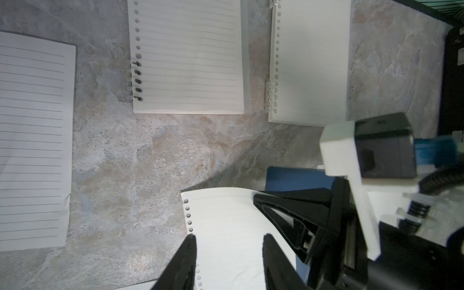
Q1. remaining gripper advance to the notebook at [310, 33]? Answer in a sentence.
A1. The notebook at [310, 33] lies ahead of the gripper tips, along the gripper axis, by 248mm.

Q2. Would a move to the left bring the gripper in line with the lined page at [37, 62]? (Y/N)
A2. Y.

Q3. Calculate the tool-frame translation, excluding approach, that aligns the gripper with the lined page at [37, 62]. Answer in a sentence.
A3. To line the gripper up with the lined page at [37, 62] in its own frame, it should move 211mm left and 85mm up.

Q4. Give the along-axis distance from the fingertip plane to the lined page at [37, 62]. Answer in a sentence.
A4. The approach-axis offset between the TCP and the lined page at [37, 62] is 137mm.

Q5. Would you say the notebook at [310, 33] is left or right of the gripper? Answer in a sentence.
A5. With respect to the fingers, the notebook at [310, 33] is located on the right.

